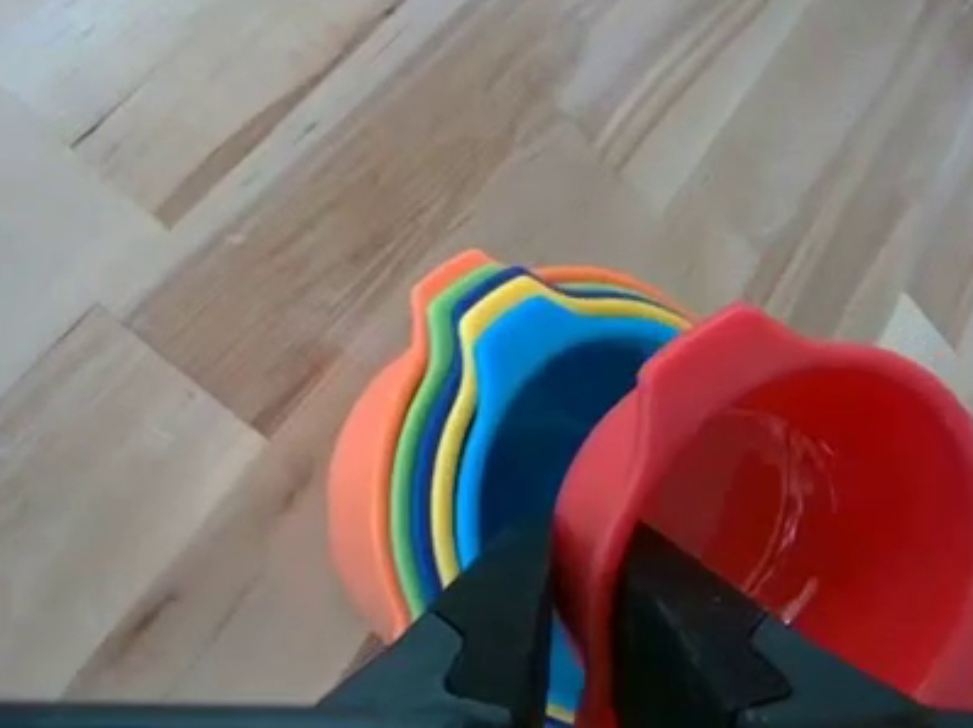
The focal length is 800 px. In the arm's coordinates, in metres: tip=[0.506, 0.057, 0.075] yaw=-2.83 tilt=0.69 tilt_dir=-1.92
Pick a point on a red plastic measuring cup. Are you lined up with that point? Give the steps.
Red plastic measuring cup: at (798, 516)
Where the gripper would land if lowered straight down: (394, 555)
Gap right in the image ≈ 0.041 m
Gap up in the image ≈ 0.006 m
Image right, in the arm's axes = (cos(yaw), sin(yaw)) = (cos(-2.83), sin(-2.83)) = (-0.952, -0.307)
Image up, in the arm's axes = (-sin(yaw), cos(yaw)) = (0.307, -0.952)
Move = gap right * image right + gap up * image up = 0.041 * (-0.952, -0.307) + 0.006 * (0.307, -0.952) = (-0.037, -0.018) m
Target = tip + move = (0.506, 0.057) + (-0.037, -0.018) = (0.469, 0.039) m
Distance to move = sqrt((-0.037)^2 + (-0.018)^2) = 0.041 m
Lined up (within 0.02 m)? 0.041 >= 0.02, so no
